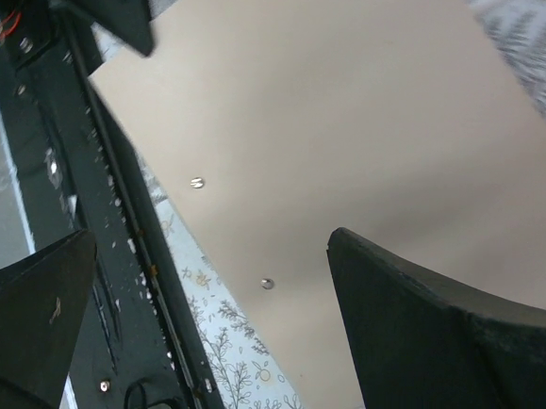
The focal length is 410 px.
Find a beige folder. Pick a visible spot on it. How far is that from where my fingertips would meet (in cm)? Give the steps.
Where the fingertips would meet: at (211, 237), depth ≈ 14.9 cm
Beige folder: at (325, 95), depth ≈ 25.0 cm
Ahead = object depth − fingertip depth = 25.0 − 14.9 = 10.1 cm
Right of the fingertips ≈ 6.9 cm
Down from the fingertips ≈ -7.5 cm
Straight-line distance = √(ahead² + right² + down²) = √(10.1² + 6.9² + (-7.5)²) = 14.3 cm
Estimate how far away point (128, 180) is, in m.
0.422
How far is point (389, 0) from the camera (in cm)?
24.1
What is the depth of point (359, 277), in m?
0.118
